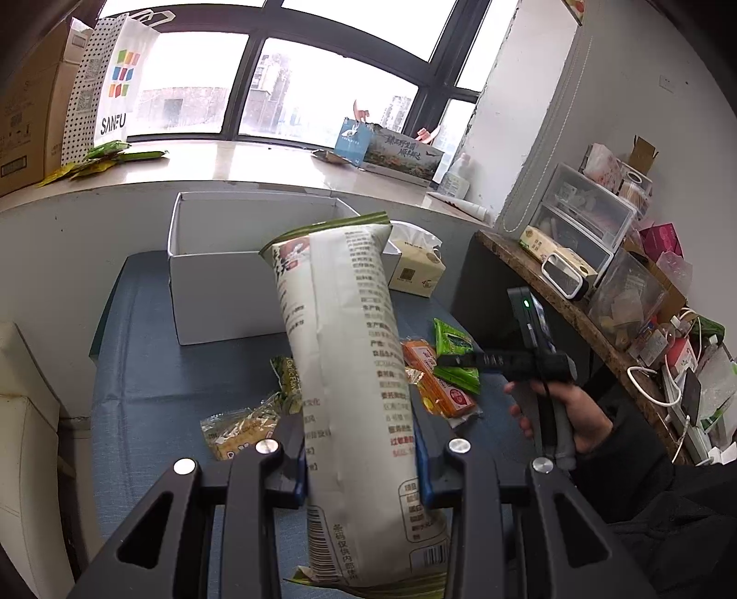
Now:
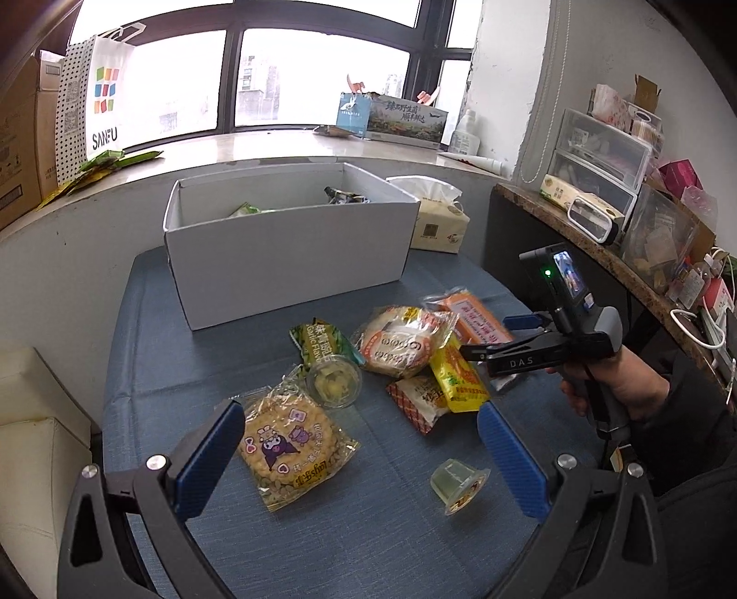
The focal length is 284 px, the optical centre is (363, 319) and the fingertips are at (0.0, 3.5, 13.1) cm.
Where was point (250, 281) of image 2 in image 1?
[239, 310]
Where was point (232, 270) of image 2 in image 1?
[225, 298]
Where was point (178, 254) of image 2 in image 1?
[178, 277]
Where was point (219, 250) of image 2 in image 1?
[216, 280]
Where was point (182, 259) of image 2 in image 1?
[182, 281]
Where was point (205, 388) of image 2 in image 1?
[191, 402]
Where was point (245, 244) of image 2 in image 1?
[240, 278]
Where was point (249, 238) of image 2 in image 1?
[244, 272]
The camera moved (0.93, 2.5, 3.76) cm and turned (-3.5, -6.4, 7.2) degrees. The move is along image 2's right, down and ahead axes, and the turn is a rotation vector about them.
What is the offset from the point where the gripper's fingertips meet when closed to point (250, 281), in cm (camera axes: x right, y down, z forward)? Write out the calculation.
In image 1: (239, 310)
Lens distortion: too large to triangulate
Depth by eye: about 27.5 cm
Right of the camera: about -11.7 cm
Down from the camera: about -3.9 cm
From the fingertips = (right, down, depth) - fingertips = (-11.7, -3.9, 27.5) - (0.0, 3.5, 13.1) = (-11.7, -7.4, 14.4) cm
Between the fingers? no
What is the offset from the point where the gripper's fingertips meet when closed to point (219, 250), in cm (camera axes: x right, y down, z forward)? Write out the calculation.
In image 1: (216, 280)
Lens distortion: too large to triangulate
Depth by eye: about 23.4 cm
Right of the camera: about -13.4 cm
Down from the camera: about -6.4 cm
From the fingertips = (right, down, depth) - fingertips = (-13.4, -6.4, 23.4) - (0.0, 3.5, 13.1) = (-13.4, -9.9, 10.3) cm
Between the fingers? no
